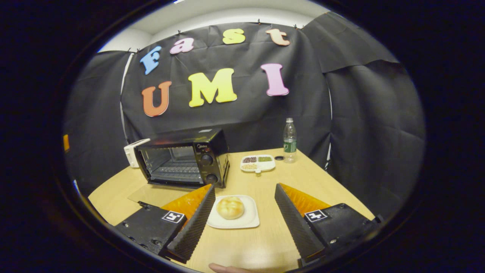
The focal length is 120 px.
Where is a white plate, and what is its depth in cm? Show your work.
Position in the image: (265, 166)
Opposite edges: (240, 165), (274, 161)
Apparent size = √((274 − 240)² + (165 − 161)²) = 34 px
Physical size ≈ 16.2 cm
Depth = focal length × physical size / apparent size = 120 × 16.2 / 34 = 57.2 cm
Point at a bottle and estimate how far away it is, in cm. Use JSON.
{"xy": [290, 131], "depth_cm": 50.7}
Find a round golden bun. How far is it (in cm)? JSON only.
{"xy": [229, 207], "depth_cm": 25.2}
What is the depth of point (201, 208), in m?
0.090
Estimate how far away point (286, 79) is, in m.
0.745
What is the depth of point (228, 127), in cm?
84.0
